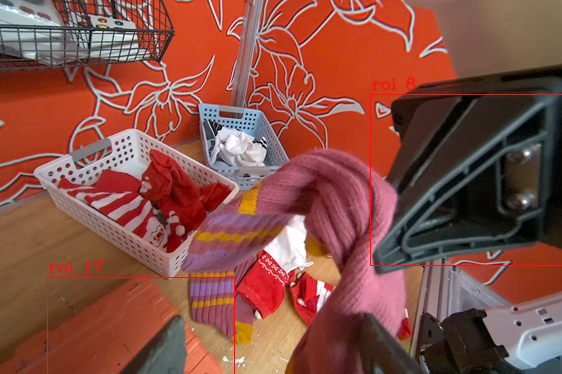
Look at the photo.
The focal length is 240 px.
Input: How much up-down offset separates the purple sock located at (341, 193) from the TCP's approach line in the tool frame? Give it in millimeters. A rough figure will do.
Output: Up by 47 mm
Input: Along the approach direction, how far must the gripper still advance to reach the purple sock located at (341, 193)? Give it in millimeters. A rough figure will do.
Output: 18 mm
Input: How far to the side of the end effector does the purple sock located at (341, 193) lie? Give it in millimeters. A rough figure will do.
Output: Right by 27 mm
